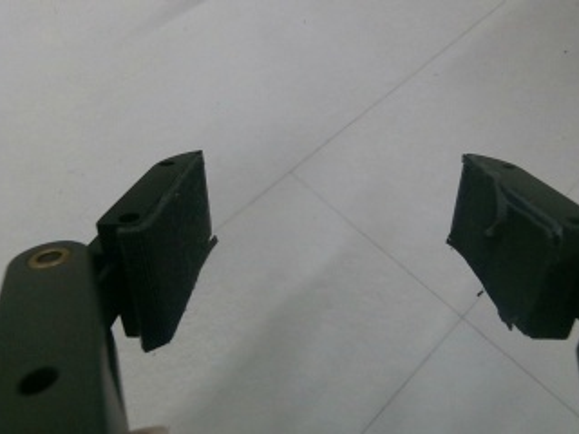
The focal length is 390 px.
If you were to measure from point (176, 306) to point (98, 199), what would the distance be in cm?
11.2

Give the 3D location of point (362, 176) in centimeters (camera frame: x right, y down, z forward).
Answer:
(3.3, -1.8, 17.3)

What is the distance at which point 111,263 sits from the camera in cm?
7.8

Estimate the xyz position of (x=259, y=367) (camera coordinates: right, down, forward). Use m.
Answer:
(-0.010, 0.053, 0.138)

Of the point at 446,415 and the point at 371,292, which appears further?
the point at 371,292

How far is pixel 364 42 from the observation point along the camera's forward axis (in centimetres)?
21.6

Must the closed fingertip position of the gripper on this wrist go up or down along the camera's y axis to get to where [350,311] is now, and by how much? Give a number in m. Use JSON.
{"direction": "down", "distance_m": 0.040}

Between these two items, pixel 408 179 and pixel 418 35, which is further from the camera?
pixel 418 35

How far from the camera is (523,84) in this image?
18.9 cm

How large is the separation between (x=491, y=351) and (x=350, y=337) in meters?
0.048

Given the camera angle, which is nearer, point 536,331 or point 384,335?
point 536,331

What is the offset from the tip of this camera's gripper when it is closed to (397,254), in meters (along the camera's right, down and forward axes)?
(0.033, 0.019, 0.046)

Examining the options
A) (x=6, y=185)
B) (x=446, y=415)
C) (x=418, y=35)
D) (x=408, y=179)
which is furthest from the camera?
(x=418, y=35)

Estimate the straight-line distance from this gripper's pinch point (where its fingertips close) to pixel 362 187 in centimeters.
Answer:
6.7

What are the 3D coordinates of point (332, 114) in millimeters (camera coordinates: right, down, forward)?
(21, -50, 192)

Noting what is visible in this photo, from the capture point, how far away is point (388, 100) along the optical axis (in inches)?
7.61

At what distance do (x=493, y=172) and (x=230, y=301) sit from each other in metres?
0.102

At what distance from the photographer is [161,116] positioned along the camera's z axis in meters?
0.204

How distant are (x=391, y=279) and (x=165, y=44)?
0.188 m

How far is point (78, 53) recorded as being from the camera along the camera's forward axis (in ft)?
0.777

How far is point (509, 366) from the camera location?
0.423 ft

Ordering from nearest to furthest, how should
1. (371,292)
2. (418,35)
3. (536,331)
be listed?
(536,331) → (371,292) → (418,35)

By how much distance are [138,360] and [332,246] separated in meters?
0.083

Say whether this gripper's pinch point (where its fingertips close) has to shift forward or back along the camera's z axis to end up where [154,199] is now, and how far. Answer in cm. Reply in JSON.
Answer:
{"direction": "back", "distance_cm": 2.4}

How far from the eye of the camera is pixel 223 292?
6.02 inches

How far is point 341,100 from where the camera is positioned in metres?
0.197

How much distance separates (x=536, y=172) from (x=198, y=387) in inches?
6.32
